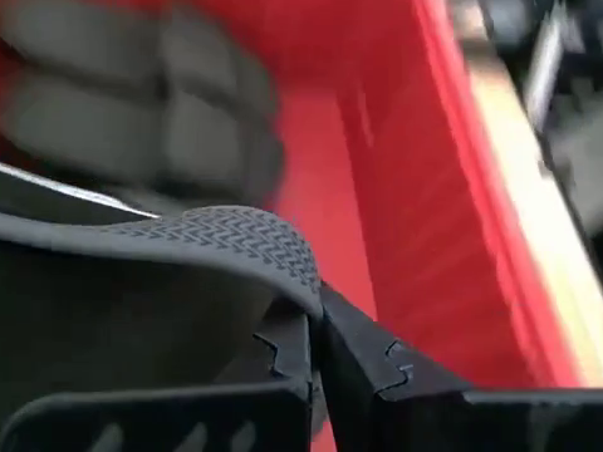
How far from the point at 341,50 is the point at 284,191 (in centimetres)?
18.4

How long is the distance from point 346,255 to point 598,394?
434 mm

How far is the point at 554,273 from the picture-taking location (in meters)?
0.532

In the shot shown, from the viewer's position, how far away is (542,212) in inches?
22.93

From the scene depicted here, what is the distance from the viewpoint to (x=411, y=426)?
0.163ft

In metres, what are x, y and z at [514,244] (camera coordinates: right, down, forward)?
(0.137, 0.012, 0.270)

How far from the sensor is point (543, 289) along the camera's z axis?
25.5cm

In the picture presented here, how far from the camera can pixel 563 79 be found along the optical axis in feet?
2.407

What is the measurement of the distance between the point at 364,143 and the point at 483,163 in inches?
7.99

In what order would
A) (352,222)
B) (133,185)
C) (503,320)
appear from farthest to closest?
1. (352,222)
2. (133,185)
3. (503,320)

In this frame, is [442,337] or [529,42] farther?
[529,42]

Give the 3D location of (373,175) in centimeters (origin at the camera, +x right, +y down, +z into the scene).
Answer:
(8.0, -5.7, 46.3)

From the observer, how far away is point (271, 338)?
0.244 ft

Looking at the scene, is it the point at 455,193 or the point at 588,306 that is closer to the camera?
the point at 455,193

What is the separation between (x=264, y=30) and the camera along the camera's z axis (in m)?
0.464

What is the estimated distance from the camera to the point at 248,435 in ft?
0.117

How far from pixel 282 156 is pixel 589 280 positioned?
42.1cm
